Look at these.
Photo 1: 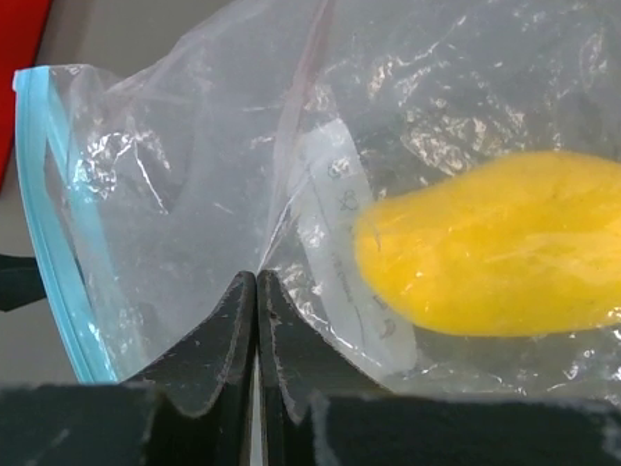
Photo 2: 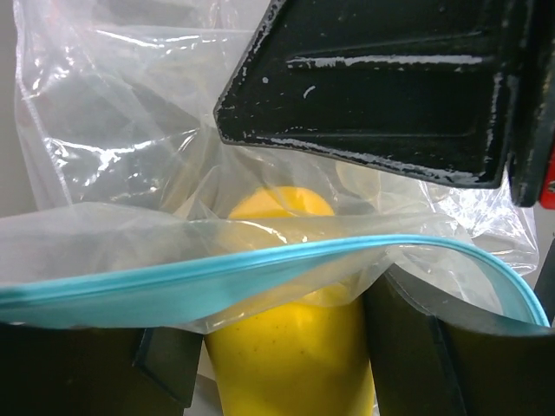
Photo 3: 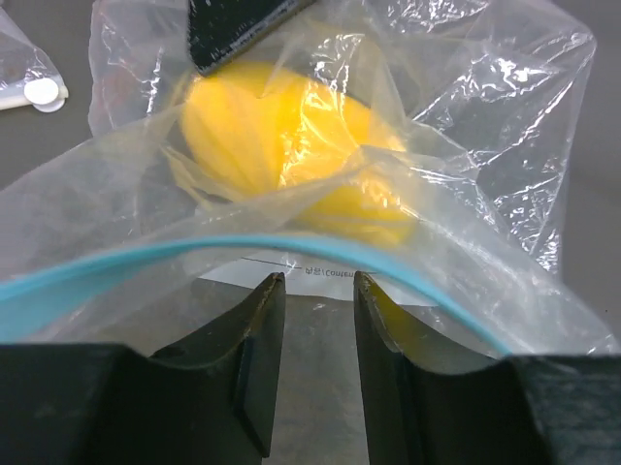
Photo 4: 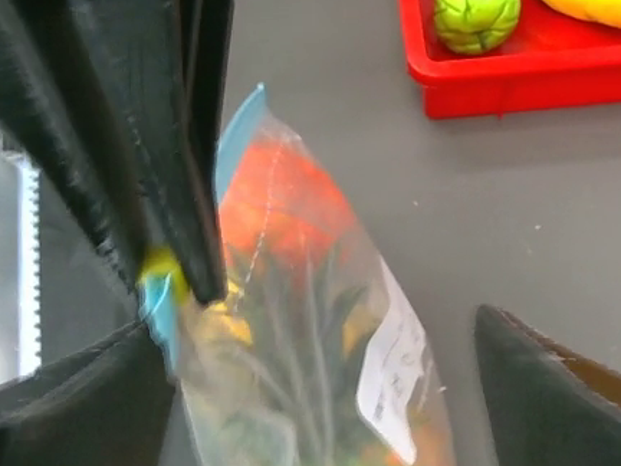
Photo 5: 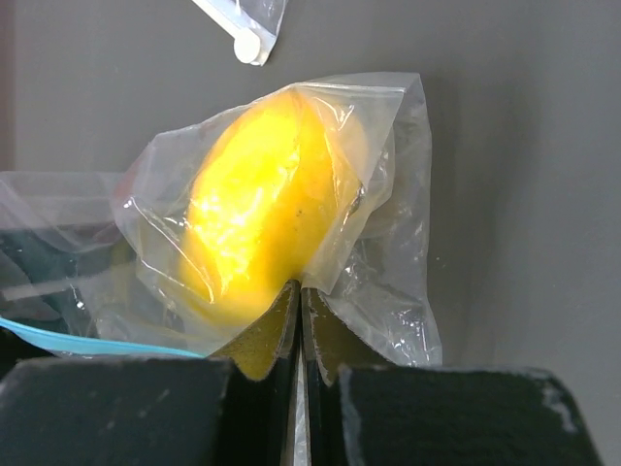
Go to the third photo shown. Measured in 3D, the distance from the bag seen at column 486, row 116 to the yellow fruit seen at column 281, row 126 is 12.7 cm.
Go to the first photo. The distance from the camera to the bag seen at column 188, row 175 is 31.6 cm.
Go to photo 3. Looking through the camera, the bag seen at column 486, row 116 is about 21.8 cm away.
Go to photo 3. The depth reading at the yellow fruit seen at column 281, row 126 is 16.5 cm.
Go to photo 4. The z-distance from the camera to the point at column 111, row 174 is 10.7 cm.
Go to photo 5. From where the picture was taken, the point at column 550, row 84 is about 12.8 cm away.
